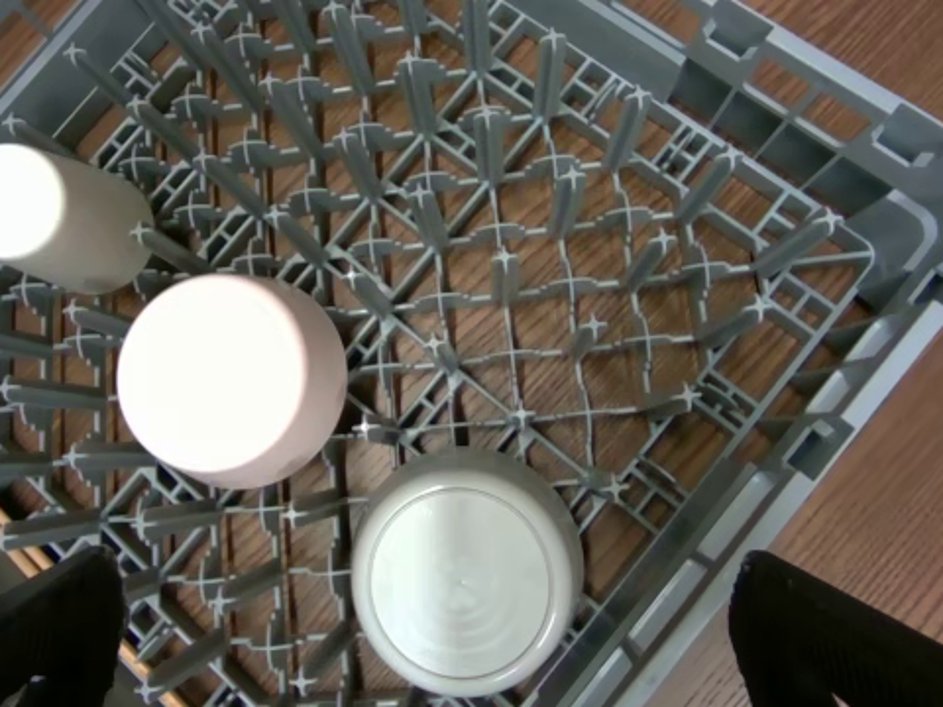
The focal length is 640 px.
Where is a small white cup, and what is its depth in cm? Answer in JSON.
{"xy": [48, 213], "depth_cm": 30.6}
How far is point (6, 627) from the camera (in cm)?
7.0
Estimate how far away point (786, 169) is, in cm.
36.1
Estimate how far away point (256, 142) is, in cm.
39.7
